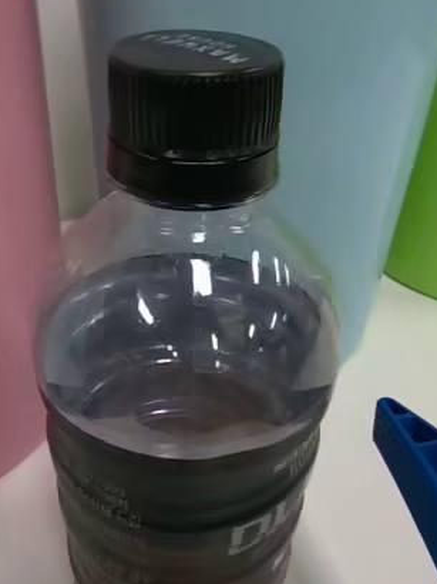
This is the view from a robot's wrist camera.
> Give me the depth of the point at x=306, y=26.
~17.5cm
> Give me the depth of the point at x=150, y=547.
~12.2cm
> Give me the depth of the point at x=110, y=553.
~13.0cm
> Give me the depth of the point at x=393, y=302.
~34.2cm
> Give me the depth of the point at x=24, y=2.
~15.9cm
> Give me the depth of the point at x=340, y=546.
~21.6cm
